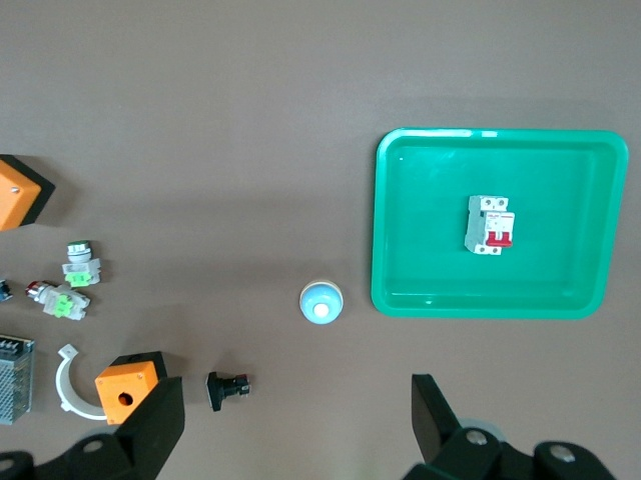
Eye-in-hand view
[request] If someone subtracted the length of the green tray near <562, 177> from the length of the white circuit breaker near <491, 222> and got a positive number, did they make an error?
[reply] yes
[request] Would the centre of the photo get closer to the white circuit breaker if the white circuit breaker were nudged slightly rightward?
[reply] no
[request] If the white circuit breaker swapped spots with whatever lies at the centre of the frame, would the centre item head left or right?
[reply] right
